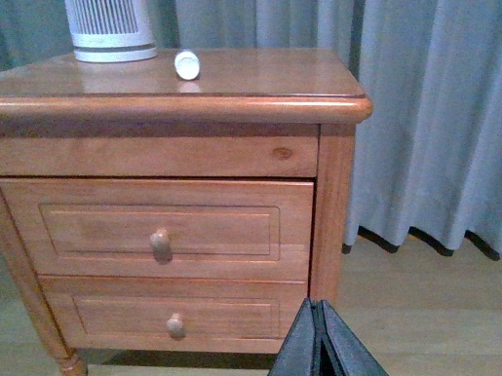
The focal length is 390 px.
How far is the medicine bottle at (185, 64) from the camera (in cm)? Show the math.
Actual size ≈ 3.1 cm
Edge pixels: (173, 64), (200, 64)
Apparent size = 200 - 173 = 27 px
Distance from the camera = focal length · actual size / apparent size = 390 · 3.1 / 27 = 44.8 cm
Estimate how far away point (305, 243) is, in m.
0.502
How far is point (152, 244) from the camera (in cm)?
50.2
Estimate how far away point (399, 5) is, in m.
0.745
